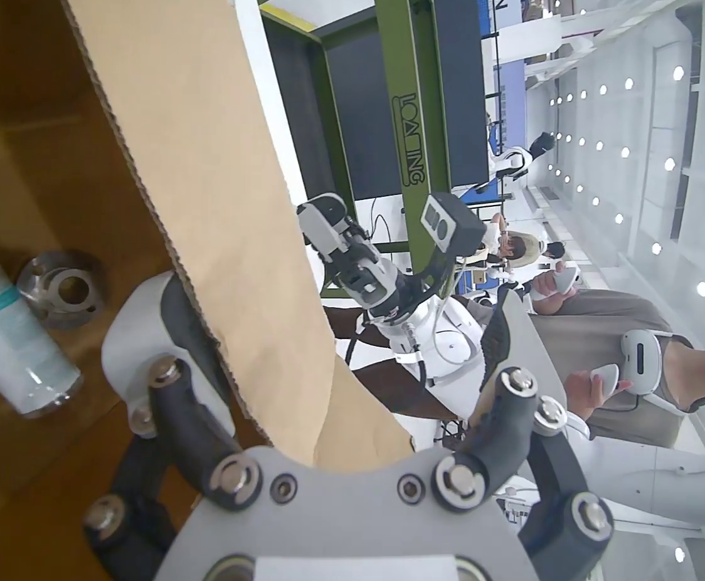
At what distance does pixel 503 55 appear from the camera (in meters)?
4.24

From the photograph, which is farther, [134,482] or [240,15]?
[240,15]

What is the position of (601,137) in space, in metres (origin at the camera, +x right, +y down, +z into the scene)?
(4.625, -2.833, 5.193)

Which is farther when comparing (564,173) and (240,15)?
(564,173)

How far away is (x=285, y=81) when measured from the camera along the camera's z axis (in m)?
0.74

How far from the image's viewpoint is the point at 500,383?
0.08m

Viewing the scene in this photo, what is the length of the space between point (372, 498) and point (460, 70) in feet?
4.23

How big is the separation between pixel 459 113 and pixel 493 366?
3.958 ft

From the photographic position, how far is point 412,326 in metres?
0.34

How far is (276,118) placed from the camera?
0.42 metres

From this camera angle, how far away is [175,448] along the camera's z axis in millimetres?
64

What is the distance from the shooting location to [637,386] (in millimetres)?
693

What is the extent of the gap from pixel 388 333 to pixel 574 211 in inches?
279.44

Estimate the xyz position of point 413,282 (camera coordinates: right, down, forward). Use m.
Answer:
(0.068, -0.008, 0.332)

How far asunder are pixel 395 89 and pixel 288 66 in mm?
415

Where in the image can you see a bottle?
(14,333)

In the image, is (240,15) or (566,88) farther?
(566,88)

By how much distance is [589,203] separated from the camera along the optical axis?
5603 millimetres
